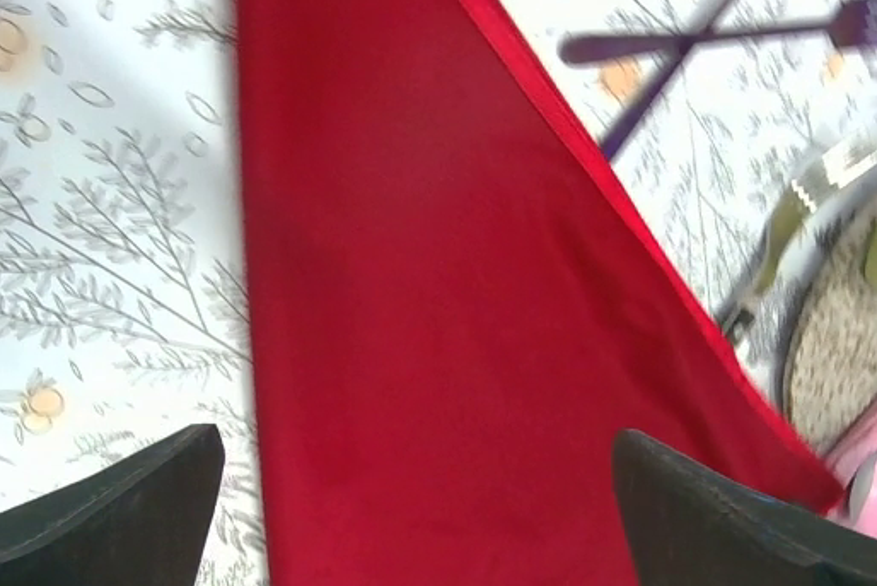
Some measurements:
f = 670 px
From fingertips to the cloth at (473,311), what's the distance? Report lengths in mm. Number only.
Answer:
135
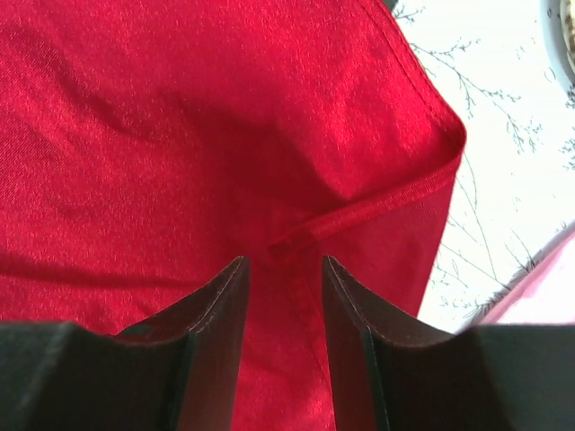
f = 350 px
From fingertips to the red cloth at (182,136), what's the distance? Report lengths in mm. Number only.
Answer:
67
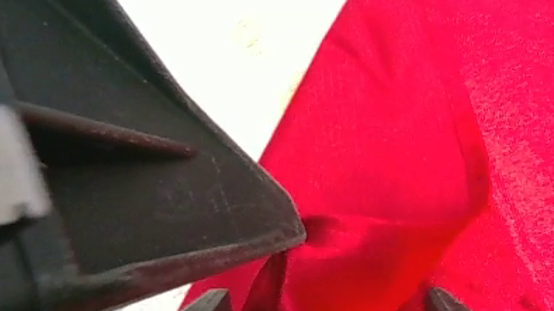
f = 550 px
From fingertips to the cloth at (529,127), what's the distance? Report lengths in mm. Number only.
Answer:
111
